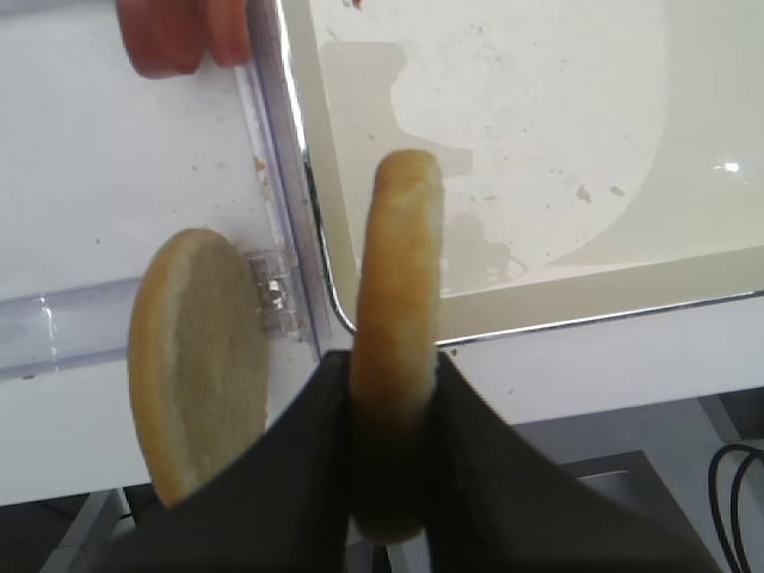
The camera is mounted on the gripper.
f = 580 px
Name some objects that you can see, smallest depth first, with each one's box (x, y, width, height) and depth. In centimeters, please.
bread slice: [350, 150, 94, 393]; 9.5 cm
red tomato slice: [201, 0, 51, 67]; 16.4 cm
red tomato slice: [116, 0, 91, 79]; 17.1 cm
bread slice: [128, 229, 141, 277]; 17.7 cm
clear plastic tray: [0, 2, 327, 378]; 23.1 cm
beige tray: [283, 0, 481, 341]; 23.7 cm

